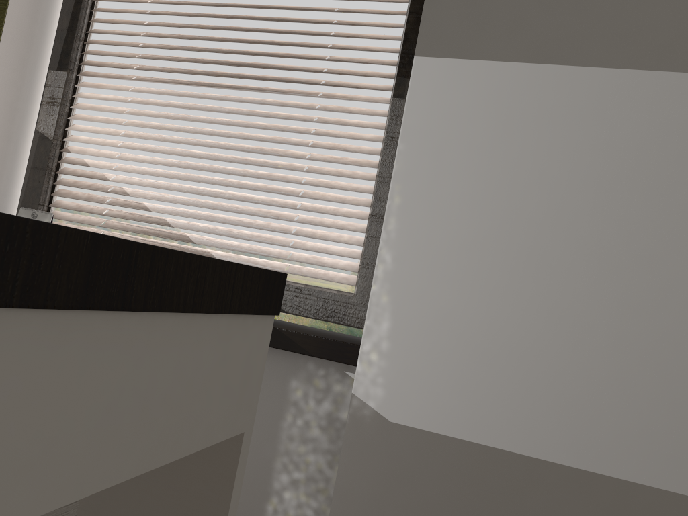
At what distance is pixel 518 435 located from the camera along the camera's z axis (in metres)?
1.13

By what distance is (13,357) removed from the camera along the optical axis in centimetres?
36

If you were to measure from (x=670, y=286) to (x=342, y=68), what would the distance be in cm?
1172

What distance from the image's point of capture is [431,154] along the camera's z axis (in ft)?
4.05

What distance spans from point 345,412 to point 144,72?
9.86 m

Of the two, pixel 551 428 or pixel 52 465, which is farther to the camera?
pixel 551 428

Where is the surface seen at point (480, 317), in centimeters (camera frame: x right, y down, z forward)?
(27, 12, 117)

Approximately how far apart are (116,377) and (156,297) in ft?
0.22

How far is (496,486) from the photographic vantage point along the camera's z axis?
1133mm

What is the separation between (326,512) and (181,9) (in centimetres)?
1050

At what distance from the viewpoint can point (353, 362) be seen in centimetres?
129

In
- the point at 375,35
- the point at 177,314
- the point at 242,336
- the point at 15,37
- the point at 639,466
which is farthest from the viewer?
the point at 15,37

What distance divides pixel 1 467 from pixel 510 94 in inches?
43.3

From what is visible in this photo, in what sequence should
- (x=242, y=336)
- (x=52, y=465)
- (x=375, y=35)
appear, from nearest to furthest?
(x=52, y=465) < (x=242, y=336) < (x=375, y=35)

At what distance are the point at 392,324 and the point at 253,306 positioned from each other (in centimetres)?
60

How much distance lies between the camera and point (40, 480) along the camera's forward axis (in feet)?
1.30

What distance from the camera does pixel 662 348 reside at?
108cm

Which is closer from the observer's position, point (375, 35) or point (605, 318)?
point (605, 318)

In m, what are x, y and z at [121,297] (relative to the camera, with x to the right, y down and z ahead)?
(-0.16, 0.03, 0.44)

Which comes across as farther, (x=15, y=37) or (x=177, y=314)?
(x=15, y=37)

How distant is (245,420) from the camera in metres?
0.71

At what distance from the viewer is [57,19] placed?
1.91 meters

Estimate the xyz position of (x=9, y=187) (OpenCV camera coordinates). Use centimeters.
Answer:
(-104, -22, 184)
